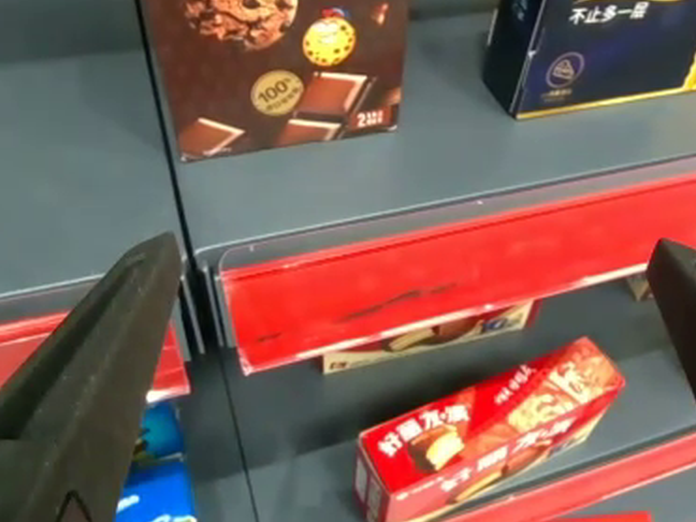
Is point (x=167, y=188) nearer than 100 mm to the camera or not? Write 1 for yes and 0 for no.

0

Quick one: depth of point (x=491, y=285)? Measure in millimetres.

~214 mm

Which is closer to the camera if you compare point (x=650, y=332) and point (x=558, y=143)?

Point (x=558, y=143)

Say the depth of point (x=199, y=105). Measure in millimetres.

~206 mm

How far back from the lens is point (x=406, y=300)? Measure in millimetres.

~209 mm

How far from the camera would you say point (x=551, y=453) is? Measure in millimetres.

~531 mm

